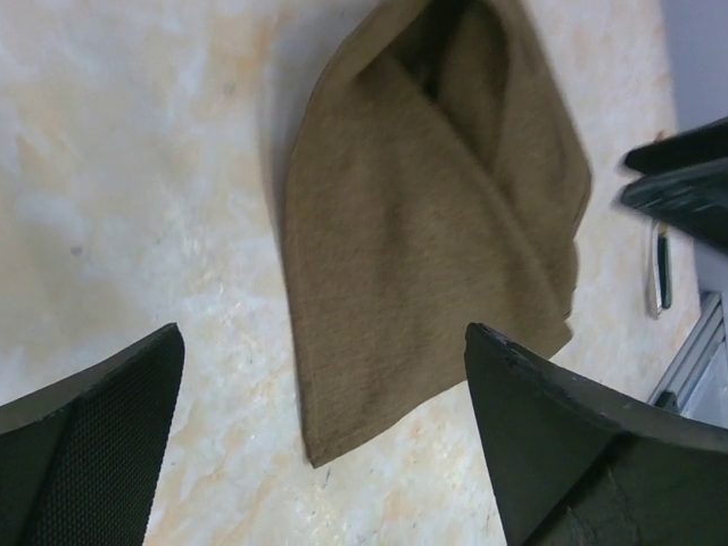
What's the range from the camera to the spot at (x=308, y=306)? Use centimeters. About 26.1cm.
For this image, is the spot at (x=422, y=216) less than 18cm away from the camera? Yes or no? No.
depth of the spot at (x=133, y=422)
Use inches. About 4.2in.
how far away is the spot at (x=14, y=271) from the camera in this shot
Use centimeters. 17.1cm from the camera.
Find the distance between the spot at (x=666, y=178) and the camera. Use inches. It's roughly 9.7in from the lens.
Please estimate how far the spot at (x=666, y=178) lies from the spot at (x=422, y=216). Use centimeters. Approximately 12.8cm.
